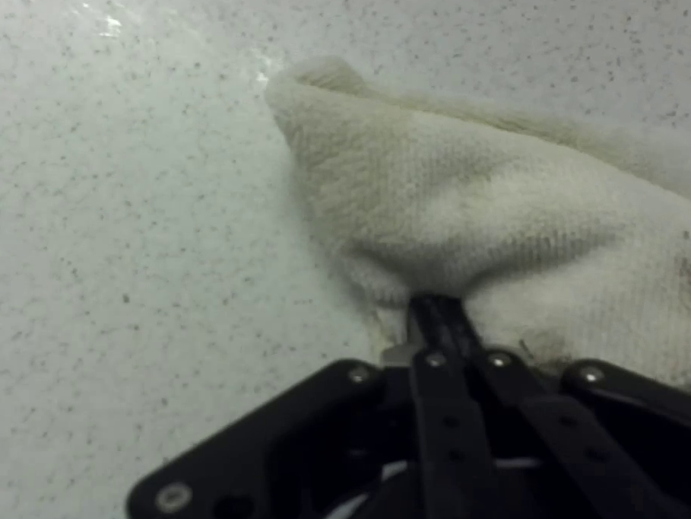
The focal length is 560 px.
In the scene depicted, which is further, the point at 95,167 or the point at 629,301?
the point at 95,167

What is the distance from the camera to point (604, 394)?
0.377 feet

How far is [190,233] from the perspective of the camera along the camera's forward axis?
18.3cm

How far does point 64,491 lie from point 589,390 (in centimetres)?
15.5

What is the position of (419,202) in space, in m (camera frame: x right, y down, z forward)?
(0.020, -0.016, 0.153)

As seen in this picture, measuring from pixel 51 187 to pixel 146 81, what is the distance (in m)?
0.048

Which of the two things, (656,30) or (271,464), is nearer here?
(271,464)

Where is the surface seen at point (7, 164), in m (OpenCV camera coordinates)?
(-0.114, -0.032, 0.185)

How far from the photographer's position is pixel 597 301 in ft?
0.493

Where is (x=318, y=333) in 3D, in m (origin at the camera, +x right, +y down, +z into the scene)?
(-0.009, 0.024, 0.179)

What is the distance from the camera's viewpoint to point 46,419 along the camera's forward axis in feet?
0.571

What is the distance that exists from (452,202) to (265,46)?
0.295 ft

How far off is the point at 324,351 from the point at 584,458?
0.327 feet

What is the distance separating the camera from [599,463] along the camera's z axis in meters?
0.088

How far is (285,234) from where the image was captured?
0.183m

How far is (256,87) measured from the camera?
190 millimetres

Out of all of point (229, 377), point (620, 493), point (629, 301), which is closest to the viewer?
point (620, 493)

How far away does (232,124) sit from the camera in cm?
18.8

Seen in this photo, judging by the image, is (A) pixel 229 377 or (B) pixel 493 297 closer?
(B) pixel 493 297

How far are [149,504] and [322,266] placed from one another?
0.352 ft

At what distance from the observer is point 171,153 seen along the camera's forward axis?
186mm

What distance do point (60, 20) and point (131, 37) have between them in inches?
1.02

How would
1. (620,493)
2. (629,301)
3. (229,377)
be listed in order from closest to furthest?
(620,493), (629,301), (229,377)
